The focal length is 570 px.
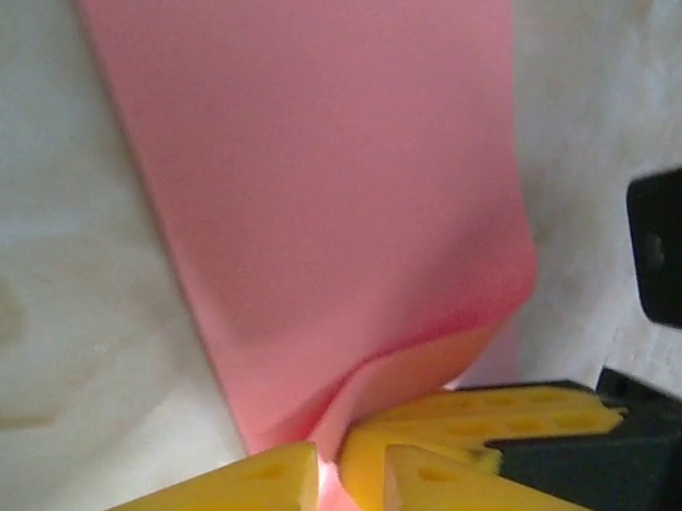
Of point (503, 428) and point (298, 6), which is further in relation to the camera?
point (503, 428)

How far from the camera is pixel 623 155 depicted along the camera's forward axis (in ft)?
0.681

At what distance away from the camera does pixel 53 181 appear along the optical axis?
7.5 centimetres

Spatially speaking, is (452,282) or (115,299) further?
(452,282)

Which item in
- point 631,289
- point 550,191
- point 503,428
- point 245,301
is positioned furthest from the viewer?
point 631,289

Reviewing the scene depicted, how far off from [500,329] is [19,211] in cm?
14.1

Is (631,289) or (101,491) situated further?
(631,289)

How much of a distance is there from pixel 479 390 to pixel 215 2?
0.388 feet

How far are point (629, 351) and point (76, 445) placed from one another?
27.6cm

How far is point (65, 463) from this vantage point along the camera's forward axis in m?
0.088

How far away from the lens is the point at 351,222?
11.7 centimetres

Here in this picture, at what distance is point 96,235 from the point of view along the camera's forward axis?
0.267 ft

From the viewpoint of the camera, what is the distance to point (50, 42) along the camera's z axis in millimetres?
71

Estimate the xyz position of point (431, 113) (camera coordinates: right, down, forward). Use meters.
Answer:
(0.020, -0.031, 0.126)

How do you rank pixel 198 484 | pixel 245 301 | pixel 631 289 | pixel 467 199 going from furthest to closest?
pixel 631 289
pixel 467 199
pixel 245 301
pixel 198 484

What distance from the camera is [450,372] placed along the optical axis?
15.8cm

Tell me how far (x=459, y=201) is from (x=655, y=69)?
0.121 metres

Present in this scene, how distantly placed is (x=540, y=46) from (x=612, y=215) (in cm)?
9.5

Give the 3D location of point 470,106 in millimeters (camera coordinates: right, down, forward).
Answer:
(31, -35, 135)

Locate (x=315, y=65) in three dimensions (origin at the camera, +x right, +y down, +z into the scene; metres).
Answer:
(-0.004, -0.034, 0.100)

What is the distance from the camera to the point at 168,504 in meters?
0.069

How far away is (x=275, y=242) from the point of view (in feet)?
0.343

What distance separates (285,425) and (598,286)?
16.0 centimetres
